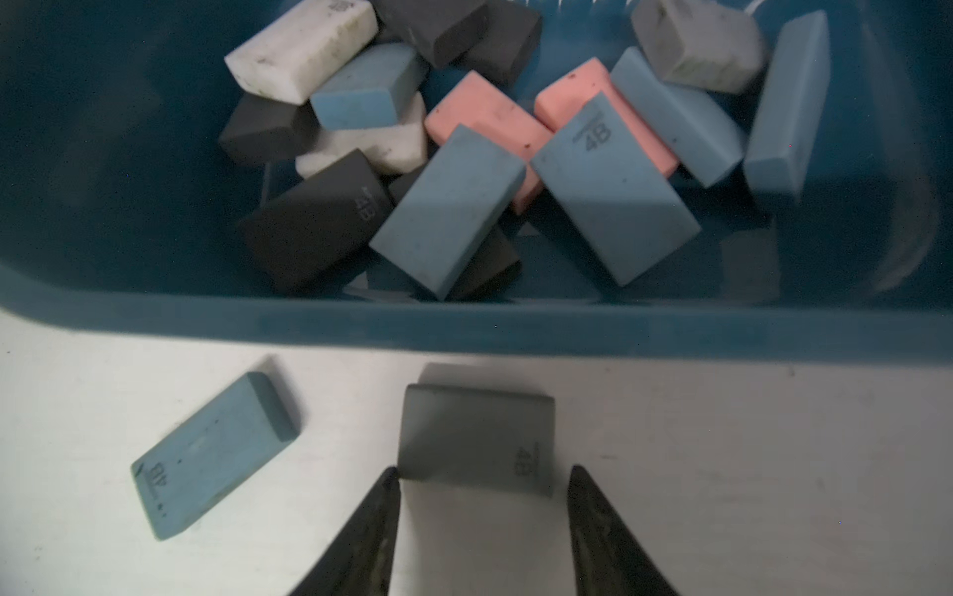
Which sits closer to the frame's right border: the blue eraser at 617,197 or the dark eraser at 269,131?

the blue eraser

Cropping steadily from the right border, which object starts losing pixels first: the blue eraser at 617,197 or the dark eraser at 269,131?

the blue eraser

